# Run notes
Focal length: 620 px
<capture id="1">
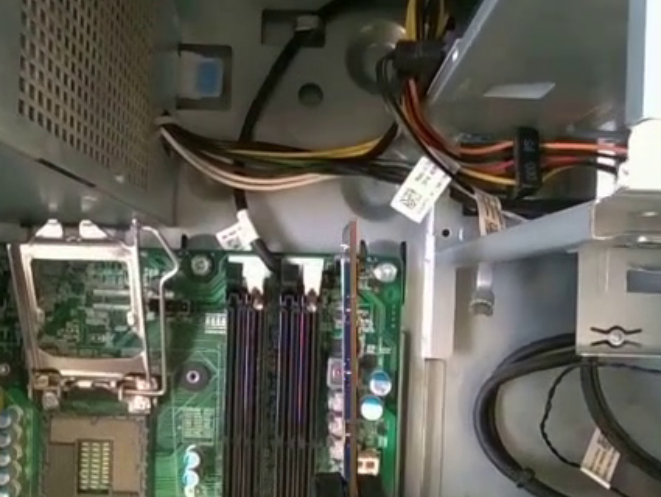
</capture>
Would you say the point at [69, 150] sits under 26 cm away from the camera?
Yes.
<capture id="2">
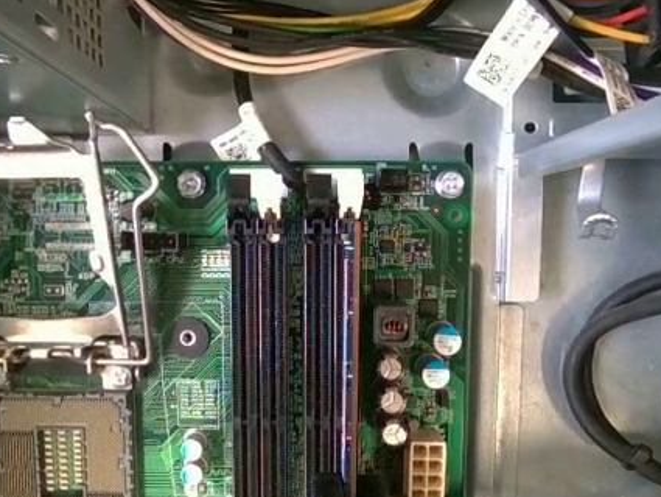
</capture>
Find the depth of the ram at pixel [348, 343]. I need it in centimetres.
It's roughly 15.8 cm from the lens.
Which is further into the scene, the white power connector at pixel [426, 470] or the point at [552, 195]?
The point at [552, 195] is further.
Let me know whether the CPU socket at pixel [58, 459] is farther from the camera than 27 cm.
No.
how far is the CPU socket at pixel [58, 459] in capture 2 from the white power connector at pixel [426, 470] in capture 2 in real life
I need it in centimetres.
Somewhere around 10.7 cm.
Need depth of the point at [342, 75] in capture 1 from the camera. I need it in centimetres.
It's roughly 25.7 cm from the lens.
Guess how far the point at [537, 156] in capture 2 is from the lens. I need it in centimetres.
About 16.7 cm from the camera.
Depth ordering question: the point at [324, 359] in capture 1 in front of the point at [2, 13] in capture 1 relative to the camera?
No.
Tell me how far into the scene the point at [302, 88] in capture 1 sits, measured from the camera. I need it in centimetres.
Looks like 25.5 cm.
